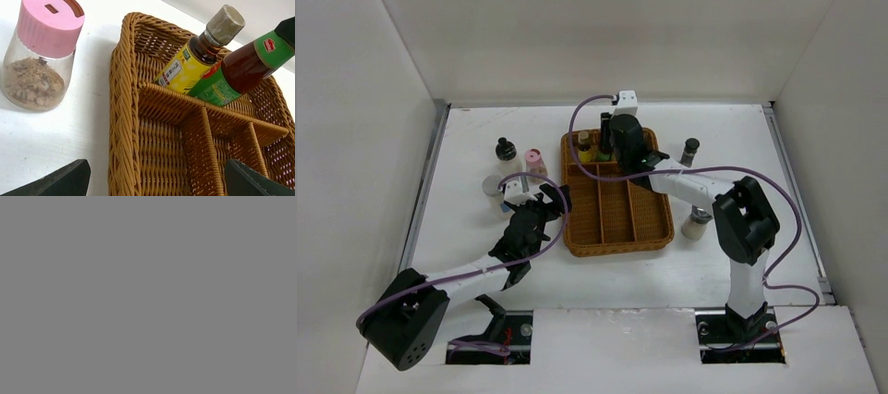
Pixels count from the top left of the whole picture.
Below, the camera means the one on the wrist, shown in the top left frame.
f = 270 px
Question: Robot self-check: advance 7 cm in gripper direction; still short of the pink-capped jar at (42, 49)? (yes/no)
Answer: Yes.

Question: Left or right: where is the pink-capped jar at (42, 49) relative to the jaws?
Answer: Left.

